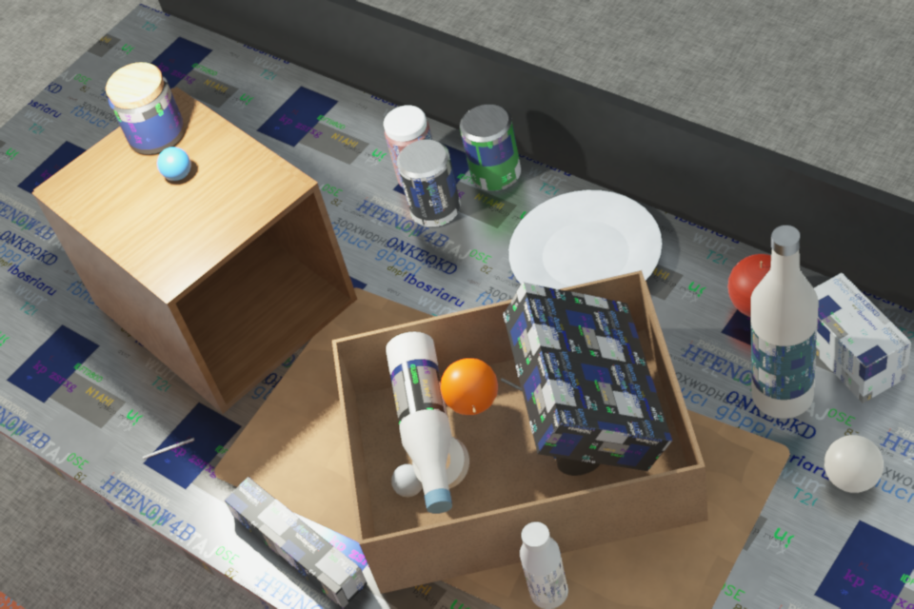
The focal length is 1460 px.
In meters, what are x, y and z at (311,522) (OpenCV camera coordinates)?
(-0.181, 0.273, 1.817)

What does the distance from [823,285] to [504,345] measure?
41.1 centimetres

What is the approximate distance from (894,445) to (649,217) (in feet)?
1.544

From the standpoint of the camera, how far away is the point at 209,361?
6.539 feet

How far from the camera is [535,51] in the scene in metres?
3.476

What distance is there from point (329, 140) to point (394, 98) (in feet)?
0.523

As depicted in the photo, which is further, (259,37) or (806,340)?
(259,37)

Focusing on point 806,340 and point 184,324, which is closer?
point 806,340

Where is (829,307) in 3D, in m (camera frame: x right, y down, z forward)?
(0.461, 0.004, 1.799)

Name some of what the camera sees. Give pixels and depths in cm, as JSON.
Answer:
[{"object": "ball", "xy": [406, 481], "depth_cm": 178.5}, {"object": "plate", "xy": [584, 240], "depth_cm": 202.8}]

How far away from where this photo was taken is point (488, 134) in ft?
6.684

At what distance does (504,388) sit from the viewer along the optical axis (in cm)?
189.2

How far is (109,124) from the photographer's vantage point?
2350 mm

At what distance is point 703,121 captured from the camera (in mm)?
3243

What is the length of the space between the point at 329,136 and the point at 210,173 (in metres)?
0.388

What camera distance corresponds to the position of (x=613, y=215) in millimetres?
2041

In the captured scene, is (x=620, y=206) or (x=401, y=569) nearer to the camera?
(x=401, y=569)

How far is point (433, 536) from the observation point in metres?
1.658
